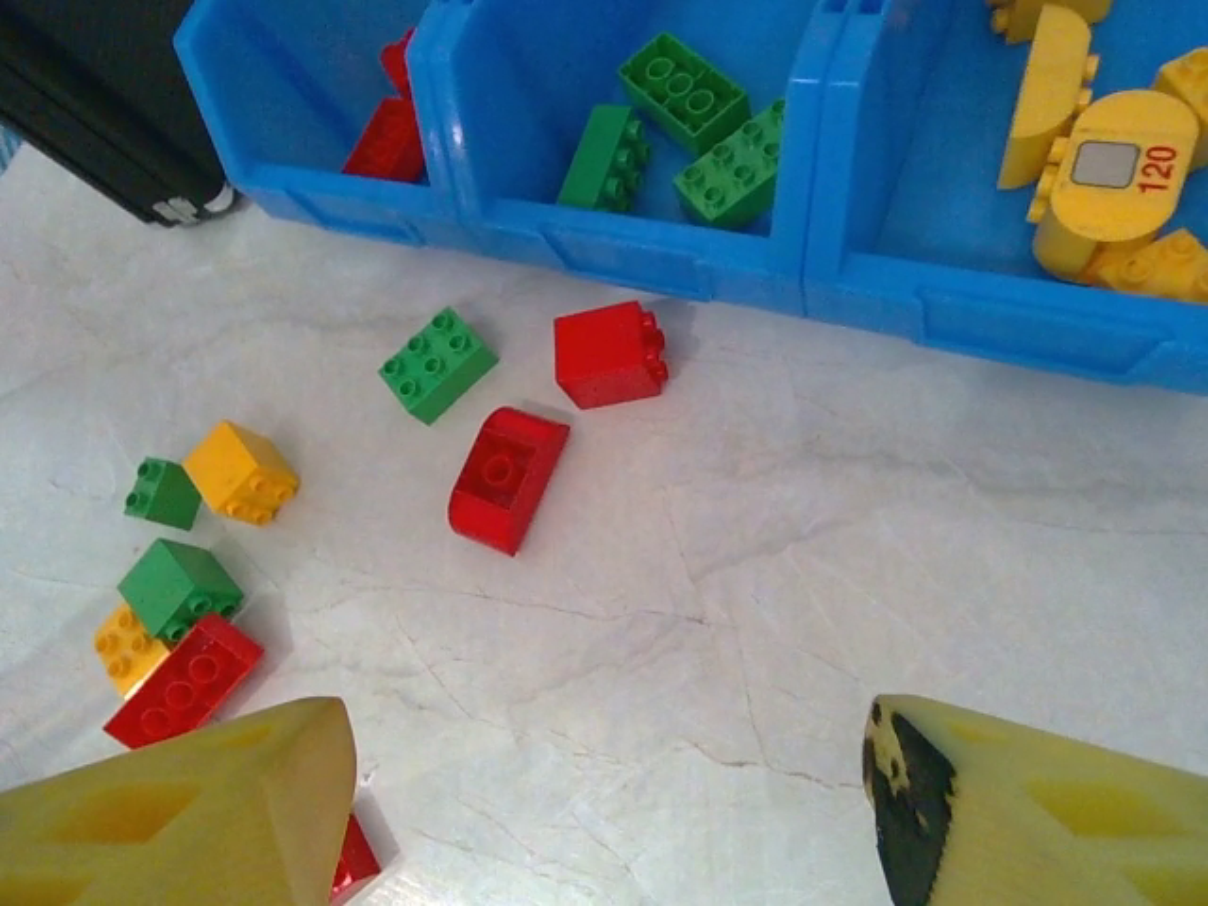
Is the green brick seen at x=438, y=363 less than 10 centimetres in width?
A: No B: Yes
B
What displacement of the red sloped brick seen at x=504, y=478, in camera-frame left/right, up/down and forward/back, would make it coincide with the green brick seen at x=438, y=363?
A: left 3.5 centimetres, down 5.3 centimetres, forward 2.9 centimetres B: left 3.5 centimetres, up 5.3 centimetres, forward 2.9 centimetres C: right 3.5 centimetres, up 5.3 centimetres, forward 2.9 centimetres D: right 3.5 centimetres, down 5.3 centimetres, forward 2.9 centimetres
B
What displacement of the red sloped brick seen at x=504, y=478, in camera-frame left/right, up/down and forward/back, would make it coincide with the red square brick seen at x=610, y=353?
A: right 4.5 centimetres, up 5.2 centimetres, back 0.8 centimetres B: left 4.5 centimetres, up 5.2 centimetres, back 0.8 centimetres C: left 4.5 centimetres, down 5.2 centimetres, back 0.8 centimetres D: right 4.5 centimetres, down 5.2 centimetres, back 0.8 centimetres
A
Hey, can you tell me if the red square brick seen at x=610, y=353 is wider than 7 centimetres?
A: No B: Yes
A
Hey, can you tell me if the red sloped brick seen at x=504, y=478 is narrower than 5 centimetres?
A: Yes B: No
A
